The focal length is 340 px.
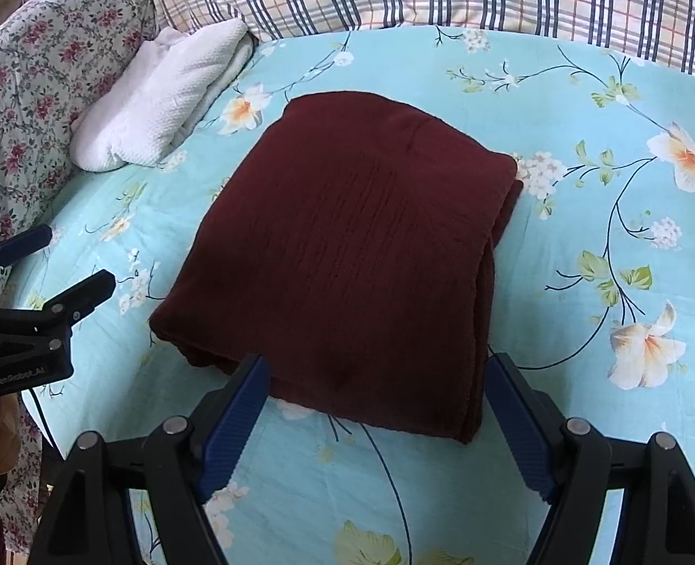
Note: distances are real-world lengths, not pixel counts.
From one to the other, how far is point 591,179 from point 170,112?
22.10 inches

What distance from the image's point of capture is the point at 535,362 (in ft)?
0.62

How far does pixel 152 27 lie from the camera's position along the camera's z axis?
1.619ft

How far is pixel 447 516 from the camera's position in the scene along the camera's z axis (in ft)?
0.50

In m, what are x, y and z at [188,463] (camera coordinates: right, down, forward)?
(-0.041, 0.045, 0.069)

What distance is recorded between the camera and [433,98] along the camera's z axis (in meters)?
0.33

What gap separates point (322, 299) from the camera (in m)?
0.19

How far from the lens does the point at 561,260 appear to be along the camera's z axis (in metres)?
0.22

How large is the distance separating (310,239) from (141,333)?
0.20m

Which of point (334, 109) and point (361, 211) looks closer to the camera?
point (361, 211)

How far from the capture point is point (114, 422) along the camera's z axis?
0.23 m

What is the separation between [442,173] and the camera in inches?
8.93

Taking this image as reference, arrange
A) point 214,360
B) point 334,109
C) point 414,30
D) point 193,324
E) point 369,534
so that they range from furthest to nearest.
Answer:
point 414,30 > point 334,109 > point 214,360 > point 193,324 > point 369,534

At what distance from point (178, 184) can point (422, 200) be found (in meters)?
0.33

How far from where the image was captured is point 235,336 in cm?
19.2

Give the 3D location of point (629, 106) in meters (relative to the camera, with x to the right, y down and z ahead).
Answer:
(0.324, -0.204, 0.246)

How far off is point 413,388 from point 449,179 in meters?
0.14

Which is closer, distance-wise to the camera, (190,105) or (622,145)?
(622,145)

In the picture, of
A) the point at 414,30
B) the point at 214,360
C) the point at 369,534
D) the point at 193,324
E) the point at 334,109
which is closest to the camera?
the point at 369,534

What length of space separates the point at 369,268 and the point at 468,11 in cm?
41.6

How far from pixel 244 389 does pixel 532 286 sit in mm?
209

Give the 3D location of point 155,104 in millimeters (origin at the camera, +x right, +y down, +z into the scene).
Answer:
(-309, -272, 411)

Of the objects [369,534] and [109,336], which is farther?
[109,336]
